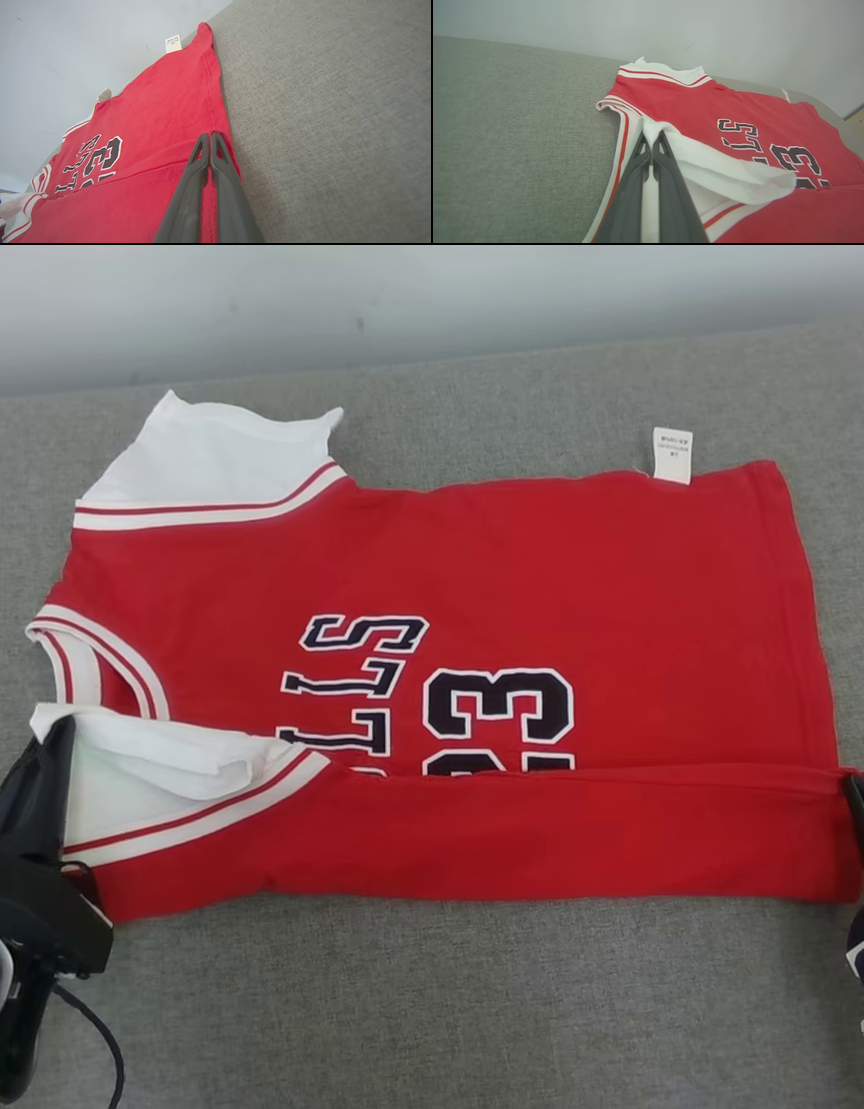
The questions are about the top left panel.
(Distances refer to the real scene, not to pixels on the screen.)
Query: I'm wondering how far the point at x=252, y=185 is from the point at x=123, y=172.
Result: I'd say 5.4 inches.
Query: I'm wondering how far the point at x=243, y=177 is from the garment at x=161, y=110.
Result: I'd say 5.1 inches.
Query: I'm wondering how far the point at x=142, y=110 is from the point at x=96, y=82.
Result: I'd say 17.2 inches.
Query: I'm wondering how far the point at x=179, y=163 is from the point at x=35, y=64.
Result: I'd say 25.1 inches.
